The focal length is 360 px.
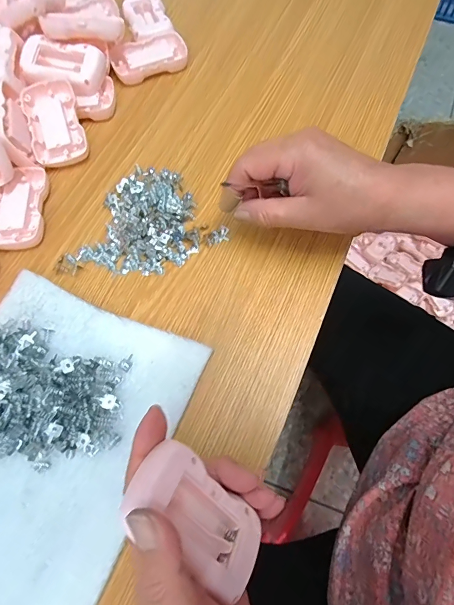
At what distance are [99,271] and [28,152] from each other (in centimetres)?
15.5

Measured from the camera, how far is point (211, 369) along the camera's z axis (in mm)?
294

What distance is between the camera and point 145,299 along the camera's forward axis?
323mm

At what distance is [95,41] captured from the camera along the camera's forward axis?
16.20 inches

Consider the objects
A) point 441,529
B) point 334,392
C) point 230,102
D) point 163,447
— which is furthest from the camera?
point 334,392

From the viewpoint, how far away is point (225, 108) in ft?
1.32

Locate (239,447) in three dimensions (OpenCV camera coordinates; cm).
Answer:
(0.9, 10.7, 26.9)

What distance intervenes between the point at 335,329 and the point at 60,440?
0.44 m

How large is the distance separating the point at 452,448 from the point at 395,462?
0.06m

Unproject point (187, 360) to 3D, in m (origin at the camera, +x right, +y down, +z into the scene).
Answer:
(-0.032, 0.046, 0.290)

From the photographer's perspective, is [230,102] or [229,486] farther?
[230,102]

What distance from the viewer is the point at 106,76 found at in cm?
41.1

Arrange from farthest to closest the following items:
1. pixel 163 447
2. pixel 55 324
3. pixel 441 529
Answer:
1. pixel 55 324
2. pixel 441 529
3. pixel 163 447

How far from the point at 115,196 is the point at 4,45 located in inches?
8.72

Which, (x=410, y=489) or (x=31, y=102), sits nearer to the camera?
(x=410, y=489)

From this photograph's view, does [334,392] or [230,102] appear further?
[334,392]

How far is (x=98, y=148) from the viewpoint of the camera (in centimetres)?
39.5

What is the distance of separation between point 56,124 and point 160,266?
0.660 feet

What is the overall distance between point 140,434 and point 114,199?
0.774 feet

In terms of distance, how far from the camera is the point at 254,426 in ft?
0.91

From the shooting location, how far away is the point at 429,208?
0.26m

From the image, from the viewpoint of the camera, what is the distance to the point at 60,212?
1.198 feet

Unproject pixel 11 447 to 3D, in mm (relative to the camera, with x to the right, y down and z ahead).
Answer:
(-153, 103, 259)
